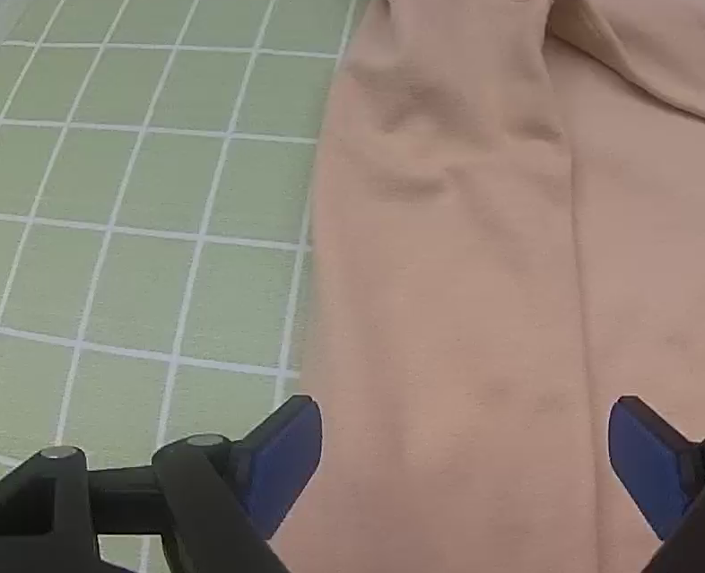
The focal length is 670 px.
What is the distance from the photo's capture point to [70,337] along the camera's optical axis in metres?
0.231

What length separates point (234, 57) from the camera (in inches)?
11.13

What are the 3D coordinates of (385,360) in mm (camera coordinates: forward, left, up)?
(212, -10, -23)

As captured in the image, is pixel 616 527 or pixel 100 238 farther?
pixel 100 238

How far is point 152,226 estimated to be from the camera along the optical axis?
249mm

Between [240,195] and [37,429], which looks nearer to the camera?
[37,429]

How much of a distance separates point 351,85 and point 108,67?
0.383ft

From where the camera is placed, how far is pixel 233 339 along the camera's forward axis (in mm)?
230

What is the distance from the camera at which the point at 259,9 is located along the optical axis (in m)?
0.295

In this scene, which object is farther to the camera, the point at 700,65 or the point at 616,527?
the point at 700,65

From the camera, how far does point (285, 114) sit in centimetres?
26.9

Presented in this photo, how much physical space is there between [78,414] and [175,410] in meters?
0.037

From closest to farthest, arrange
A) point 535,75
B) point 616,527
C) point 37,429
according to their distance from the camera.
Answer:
point 616,527
point 37,429
point 535,75

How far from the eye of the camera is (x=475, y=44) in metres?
0.246

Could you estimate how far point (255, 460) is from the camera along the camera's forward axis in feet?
0.345

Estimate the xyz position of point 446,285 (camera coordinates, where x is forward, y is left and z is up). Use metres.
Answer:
(0.224, -0.031, 0.000)

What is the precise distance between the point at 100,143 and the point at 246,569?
0.236 metres

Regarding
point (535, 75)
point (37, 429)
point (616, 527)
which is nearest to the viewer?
point (616, 527)

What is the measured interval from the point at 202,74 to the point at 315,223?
0.329 ft

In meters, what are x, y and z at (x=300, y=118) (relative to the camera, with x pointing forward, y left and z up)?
(0.268, 0.022, 0.068)

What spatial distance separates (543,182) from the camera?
23.9 cm

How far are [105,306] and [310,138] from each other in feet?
0.339

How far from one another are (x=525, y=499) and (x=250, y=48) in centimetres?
21.7
